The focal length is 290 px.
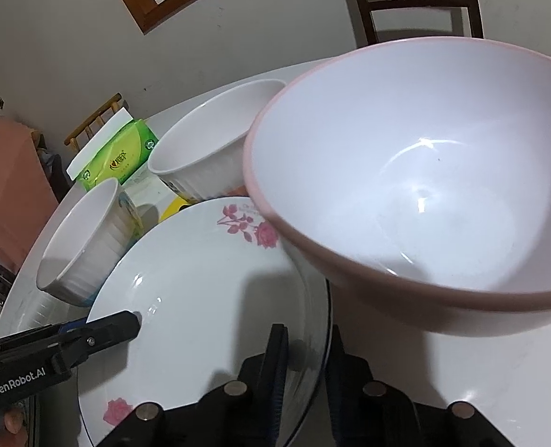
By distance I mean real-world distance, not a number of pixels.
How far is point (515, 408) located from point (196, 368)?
0.504 feet

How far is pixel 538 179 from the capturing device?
0.101 metres

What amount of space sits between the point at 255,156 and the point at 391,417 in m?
0.086

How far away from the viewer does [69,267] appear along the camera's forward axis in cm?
15.9

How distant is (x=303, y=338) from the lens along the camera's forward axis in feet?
0.386

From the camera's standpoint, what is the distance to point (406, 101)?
0.133 meters

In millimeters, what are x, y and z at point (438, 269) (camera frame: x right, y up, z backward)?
(77, -21, -121)

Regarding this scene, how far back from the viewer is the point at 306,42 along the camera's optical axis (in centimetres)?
86.5

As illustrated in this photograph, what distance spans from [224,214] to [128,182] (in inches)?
11.10

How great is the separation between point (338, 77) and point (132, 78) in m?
1.425

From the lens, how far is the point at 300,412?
0.084 meters

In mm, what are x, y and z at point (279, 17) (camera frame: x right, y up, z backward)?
(-7, 714, -817)

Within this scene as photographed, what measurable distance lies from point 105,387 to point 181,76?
1261mm

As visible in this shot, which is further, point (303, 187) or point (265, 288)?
point (265, 288)

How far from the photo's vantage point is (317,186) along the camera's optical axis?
0.124 m

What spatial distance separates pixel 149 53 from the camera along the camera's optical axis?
1038mm

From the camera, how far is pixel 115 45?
102.5cm

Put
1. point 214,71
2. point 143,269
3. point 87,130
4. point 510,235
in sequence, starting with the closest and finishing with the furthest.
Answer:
1. point 510,235
2. point 143,269
3. point 214,71
4. point 87,130

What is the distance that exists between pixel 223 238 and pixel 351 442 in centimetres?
14.1

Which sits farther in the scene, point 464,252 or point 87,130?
point 87,130

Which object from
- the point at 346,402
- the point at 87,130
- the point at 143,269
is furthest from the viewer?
the point at 87,130

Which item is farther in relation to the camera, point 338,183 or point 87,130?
point 87,130

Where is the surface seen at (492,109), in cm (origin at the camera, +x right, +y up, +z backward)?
(11.1, 6.5, -11.3)
